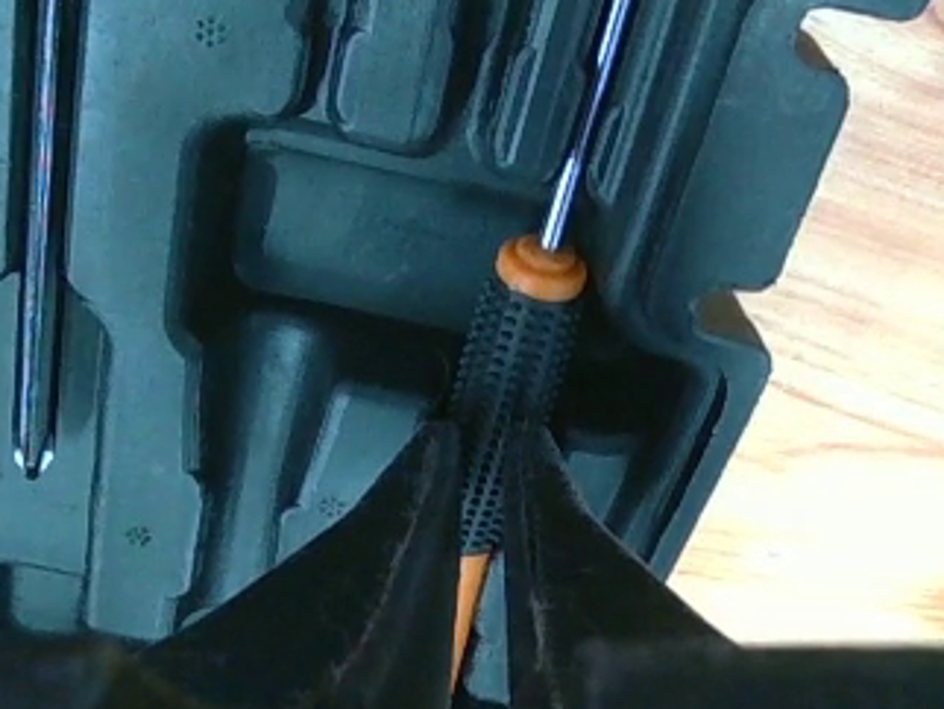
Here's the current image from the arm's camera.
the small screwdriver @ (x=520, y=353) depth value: 6 in
